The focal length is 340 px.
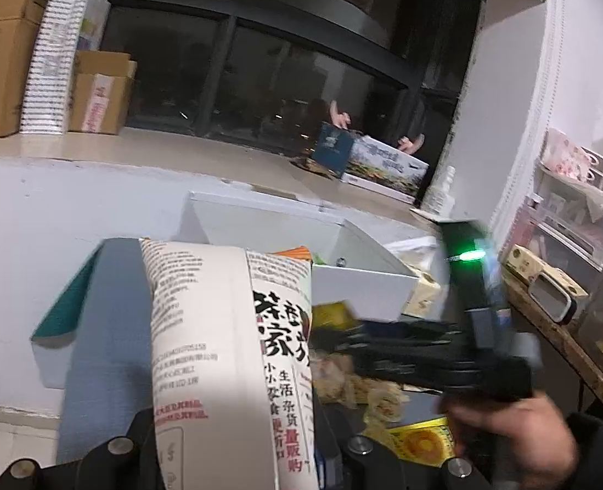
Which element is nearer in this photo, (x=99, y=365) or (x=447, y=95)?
(x=99, y=365)

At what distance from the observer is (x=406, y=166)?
3.455 feet

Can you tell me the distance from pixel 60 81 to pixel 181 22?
465mm

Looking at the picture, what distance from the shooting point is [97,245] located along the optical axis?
0.510m

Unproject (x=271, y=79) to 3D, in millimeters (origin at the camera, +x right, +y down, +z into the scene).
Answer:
(-78, -559, 1037)

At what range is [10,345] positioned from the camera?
0.503 metres

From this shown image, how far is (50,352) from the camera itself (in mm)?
549

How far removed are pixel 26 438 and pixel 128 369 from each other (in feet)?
2.382

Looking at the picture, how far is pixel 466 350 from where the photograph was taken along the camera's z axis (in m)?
0.180

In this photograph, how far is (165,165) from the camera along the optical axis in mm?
534

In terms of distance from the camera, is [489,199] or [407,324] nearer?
[407,324]

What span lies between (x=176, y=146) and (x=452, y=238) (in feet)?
2.325

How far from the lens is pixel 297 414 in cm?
7.8

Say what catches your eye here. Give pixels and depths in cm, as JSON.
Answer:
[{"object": "blue table", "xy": [105, 342], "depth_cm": 30.0}, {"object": "tall cream snack bag", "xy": [225, 381], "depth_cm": 7.7}]

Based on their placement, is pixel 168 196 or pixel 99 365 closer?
pixel 99 365

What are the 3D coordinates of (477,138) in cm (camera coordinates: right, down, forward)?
(56.4, -34.8, 93.2)

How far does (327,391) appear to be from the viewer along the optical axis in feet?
1.094

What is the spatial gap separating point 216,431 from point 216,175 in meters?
0.541
